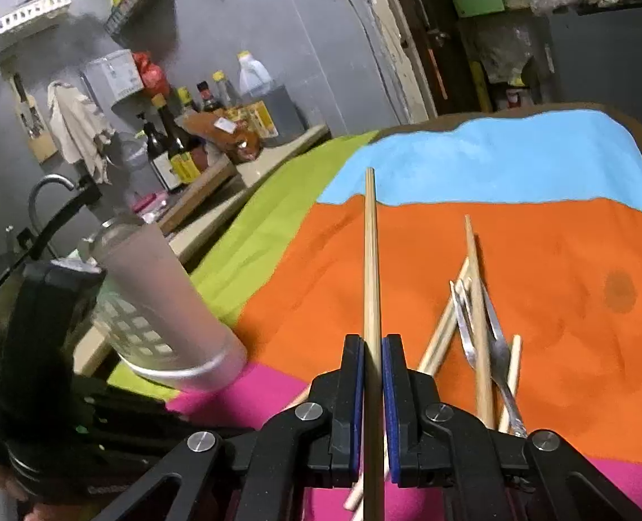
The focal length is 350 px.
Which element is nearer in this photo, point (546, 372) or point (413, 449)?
point (413, 449)

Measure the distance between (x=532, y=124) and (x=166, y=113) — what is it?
2.720 feet

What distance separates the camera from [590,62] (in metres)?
0.63

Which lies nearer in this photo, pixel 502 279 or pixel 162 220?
pixel 502 279

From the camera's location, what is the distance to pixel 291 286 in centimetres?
30.3

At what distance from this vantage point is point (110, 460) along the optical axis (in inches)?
4.63

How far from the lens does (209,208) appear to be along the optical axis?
612 mm

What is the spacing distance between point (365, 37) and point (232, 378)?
695 millimetres

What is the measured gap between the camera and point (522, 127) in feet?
1.06

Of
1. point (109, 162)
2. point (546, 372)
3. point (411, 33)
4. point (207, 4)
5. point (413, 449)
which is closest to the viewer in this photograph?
point (413, 449)

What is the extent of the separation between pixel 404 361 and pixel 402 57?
0.71m

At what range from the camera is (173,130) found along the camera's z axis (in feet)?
2.64

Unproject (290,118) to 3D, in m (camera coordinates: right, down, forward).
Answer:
(-0.080, -0.335, 0.773)

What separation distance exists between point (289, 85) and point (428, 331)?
30.14 inches

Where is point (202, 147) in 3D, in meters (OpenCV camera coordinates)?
(-0.319, -0.292, 0.844)

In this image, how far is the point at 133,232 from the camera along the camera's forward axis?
195 mm

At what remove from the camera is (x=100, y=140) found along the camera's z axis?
0.78 m
